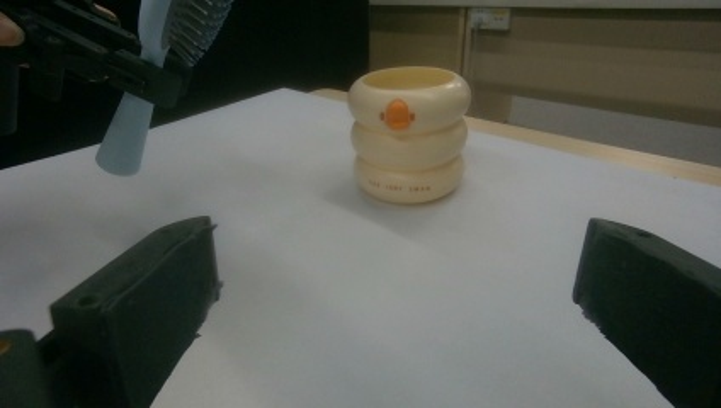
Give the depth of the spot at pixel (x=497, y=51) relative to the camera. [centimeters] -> 161.9 cm.
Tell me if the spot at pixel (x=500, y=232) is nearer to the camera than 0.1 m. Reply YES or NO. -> NO.
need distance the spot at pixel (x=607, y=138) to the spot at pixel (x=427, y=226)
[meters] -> 1.556 m.
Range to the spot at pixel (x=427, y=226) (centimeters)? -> 30.1 cm.
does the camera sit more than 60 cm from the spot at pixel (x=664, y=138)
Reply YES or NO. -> YES.
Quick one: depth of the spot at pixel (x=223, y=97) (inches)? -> 55.1 in.
